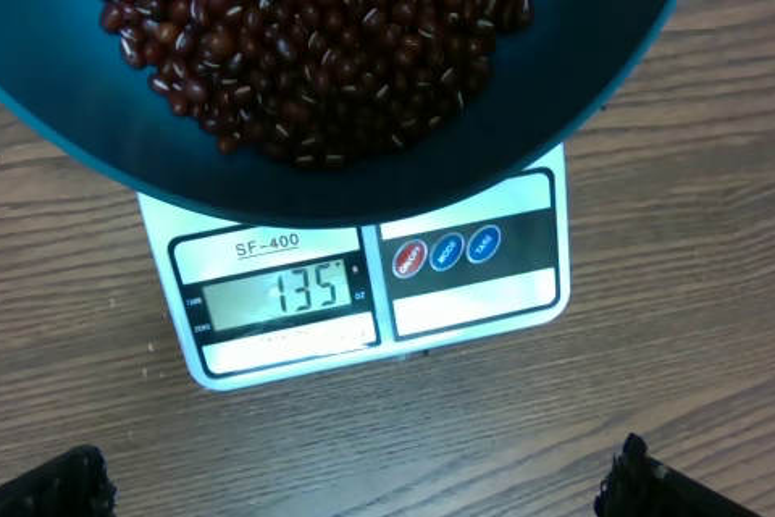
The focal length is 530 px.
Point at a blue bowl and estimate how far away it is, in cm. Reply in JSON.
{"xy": [34, 47], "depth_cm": 11.6}
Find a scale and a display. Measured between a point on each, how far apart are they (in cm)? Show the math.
Scale: at (296, 301), depth ≈ 19.6 cm
Display: at (254, 299), depth ≈ 19.3 cm
Difference in the image plane ≈ 1.5 cm
Depth difference = 19.6 - 19.3 = 0.3 cm
Total distance = √(difference in the image plane² + depth difference²) = √(1.5² + 0.3²) = 1.5 cm
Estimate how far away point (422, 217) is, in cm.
19.2
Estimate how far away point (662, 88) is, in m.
0.214
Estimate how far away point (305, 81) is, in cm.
14.4
